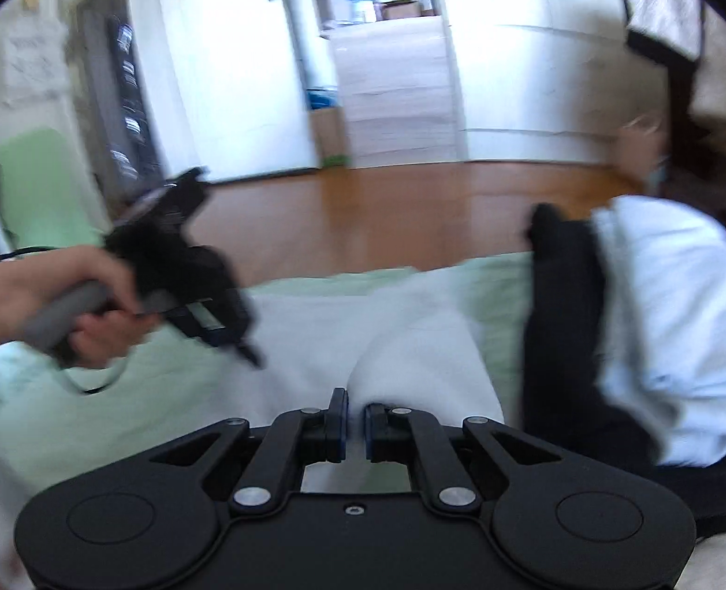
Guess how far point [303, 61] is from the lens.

About 115 cm.

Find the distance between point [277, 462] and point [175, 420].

My estimate is 35 cm.

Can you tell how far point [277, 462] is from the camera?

6 cm from the camera.

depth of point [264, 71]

Depth: 118 cm.

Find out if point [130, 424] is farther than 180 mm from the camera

Yes

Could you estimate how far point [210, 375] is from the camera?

Approximately 39 cm.

